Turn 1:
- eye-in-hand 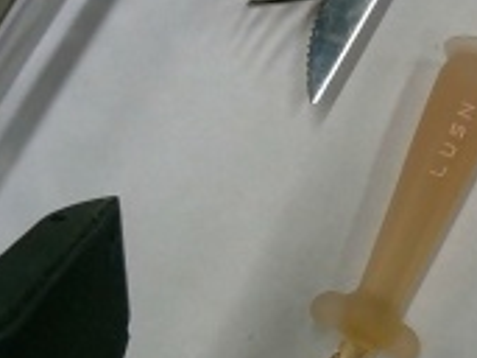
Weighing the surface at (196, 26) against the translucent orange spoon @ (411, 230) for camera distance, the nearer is the translucent orange spoon @ (411, 230).
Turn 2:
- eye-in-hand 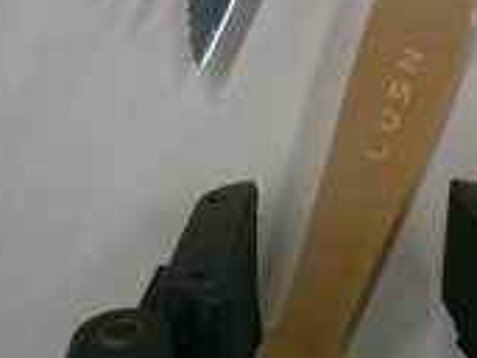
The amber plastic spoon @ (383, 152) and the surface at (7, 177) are 0.072 m apart.
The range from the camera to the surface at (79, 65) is 0.123 m.
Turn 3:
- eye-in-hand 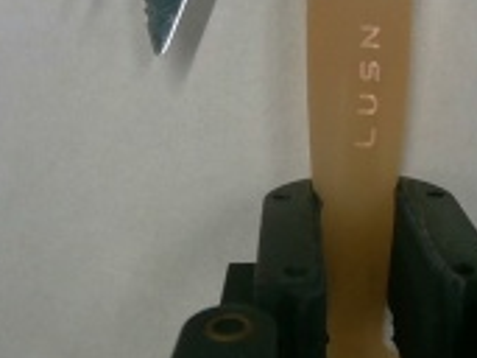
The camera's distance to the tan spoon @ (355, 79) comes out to 0.082 m.
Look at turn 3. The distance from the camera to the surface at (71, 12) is 0.118 m.
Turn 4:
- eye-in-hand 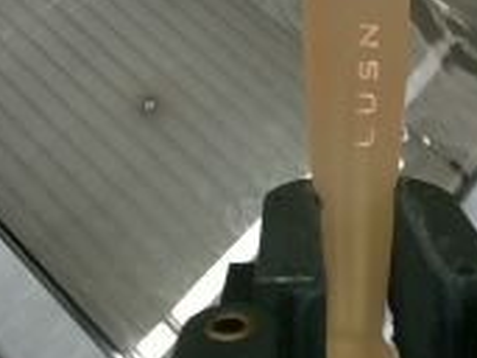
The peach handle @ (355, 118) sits 0.082 m from the camera.
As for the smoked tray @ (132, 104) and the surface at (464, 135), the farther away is the smoked tray @ (132, 104).
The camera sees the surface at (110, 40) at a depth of 0.291 m.
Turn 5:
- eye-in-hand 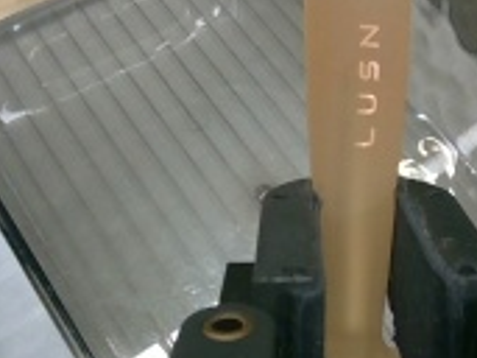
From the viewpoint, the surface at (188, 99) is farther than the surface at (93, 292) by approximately 0.036 m.
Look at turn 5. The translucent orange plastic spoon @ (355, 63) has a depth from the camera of 0.081 m.
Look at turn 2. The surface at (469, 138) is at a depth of 0.113 m.
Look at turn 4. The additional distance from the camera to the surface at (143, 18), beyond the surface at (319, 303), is 0.226 m.
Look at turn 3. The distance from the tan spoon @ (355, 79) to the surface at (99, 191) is 0.056 m.
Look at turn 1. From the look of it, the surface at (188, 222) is 0.160 m from the camera.
